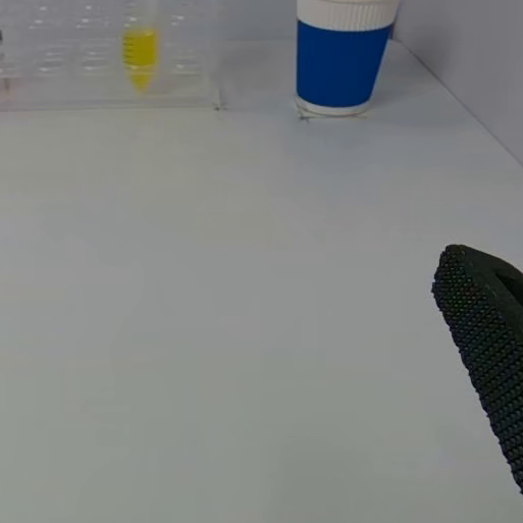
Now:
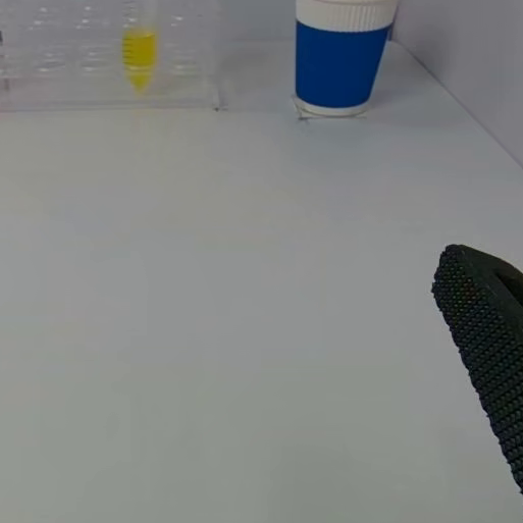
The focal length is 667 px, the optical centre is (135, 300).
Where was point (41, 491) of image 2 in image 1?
[41, 493]
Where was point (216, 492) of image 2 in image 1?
[217, 494]
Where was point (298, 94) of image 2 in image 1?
[299, 93]
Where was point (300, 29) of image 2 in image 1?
[301, 28]
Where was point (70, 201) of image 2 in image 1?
[71, 201]
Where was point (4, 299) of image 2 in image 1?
[4, 299]
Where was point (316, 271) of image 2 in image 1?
[317, 271]
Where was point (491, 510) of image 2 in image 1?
[494, 512]
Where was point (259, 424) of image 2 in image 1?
[260, 425]
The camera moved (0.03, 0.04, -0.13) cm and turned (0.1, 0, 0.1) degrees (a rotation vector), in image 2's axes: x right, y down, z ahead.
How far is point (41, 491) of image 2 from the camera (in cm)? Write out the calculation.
Match in image 1: (41, 493)
Lens distortion: small
With the camera's turn undone = (41, 493) rotated by (-0.1, 0, -0.1) degrees = (41, 494)
Disparity in y = 494 - 491 = 3 px, too small to triangulate
Depth ≈ 25.8 cm
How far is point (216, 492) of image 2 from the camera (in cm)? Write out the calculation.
Match in image 1: (217, 494)
Lens distortion: small
With the camera's turn undone = (217, 494) rotated by (-0.1, 0, -0.1) degrees = (217, 495)
Disparity in y = 495 - 492 = 3 px, too small to triangulate
Depth ≈ 25.6 cm
